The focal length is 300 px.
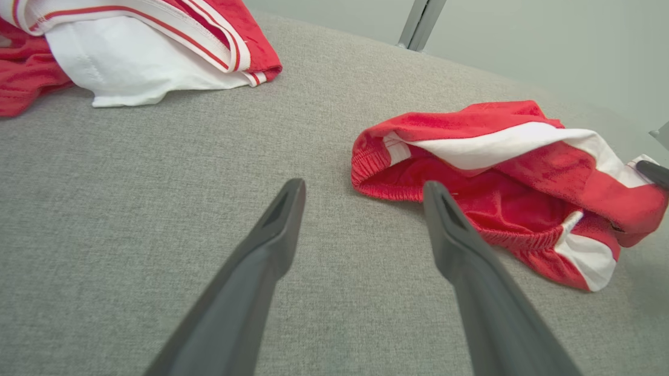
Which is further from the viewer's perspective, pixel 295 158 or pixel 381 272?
pixel 295 158

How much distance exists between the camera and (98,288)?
15.2 centimetres

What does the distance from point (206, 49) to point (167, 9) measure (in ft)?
0.125

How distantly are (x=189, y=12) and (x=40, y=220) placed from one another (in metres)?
0.180

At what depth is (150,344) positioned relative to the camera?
0.145 meters

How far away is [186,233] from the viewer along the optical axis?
0.176 meters

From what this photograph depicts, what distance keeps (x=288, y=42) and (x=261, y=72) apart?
9.5cm

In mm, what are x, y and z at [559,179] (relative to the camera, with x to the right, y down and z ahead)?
(162, -6, 198)

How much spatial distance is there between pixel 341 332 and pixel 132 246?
123 millimetres

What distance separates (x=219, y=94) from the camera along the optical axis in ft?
0.807

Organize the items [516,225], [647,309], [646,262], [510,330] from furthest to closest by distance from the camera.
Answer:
[646,262], [647,309], [516,225], [510,330]

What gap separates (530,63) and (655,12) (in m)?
0.333

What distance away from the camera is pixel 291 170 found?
0.216 metres

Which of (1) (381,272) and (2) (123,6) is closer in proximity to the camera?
(1) (381,272)

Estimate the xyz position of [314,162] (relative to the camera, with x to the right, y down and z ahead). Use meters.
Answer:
(-0.014, -0.019, 0.226)

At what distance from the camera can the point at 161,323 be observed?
151 mm

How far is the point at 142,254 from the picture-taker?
16.4 centimetres

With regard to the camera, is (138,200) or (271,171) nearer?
(138,200)

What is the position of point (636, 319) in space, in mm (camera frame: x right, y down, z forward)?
(247, 109, 219)

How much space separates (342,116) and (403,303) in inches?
6.41

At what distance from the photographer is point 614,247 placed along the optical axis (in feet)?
0.700

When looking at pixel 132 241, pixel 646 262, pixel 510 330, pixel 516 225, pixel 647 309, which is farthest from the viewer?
pixel 646 262

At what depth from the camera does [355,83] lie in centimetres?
30.6
